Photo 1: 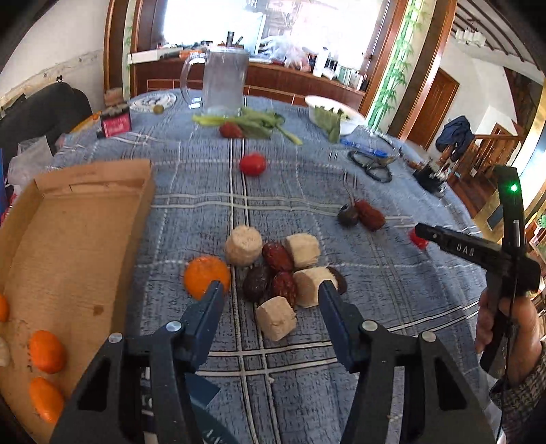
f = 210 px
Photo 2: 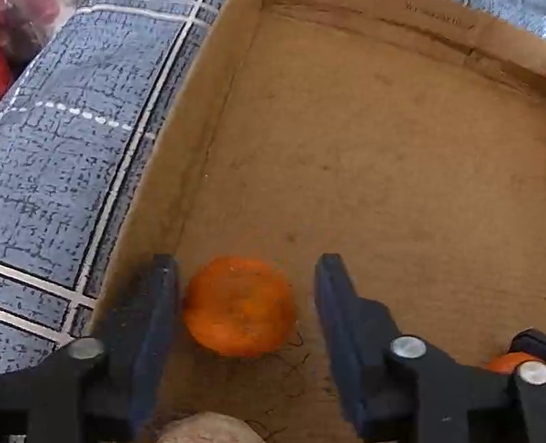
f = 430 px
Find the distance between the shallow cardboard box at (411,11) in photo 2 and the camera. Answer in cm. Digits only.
19.8

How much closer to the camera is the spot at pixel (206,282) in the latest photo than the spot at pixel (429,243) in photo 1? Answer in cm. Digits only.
12.5

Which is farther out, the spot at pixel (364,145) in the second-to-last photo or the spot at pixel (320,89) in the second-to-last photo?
spot at pixel (320,89) in the second-to-last photo

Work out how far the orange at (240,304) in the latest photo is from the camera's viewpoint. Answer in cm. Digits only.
11.5

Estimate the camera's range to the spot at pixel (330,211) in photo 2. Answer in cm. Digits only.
16.1

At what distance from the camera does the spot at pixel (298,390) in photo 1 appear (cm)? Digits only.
10.9

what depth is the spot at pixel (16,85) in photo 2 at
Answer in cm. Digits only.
16.1

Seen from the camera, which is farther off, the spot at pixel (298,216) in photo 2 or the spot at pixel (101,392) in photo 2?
spot at pixel (298,216) in photo 2

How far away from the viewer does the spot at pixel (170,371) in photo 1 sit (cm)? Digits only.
4.7

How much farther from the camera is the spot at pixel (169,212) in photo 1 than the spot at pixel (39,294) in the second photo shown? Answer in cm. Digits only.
6.7

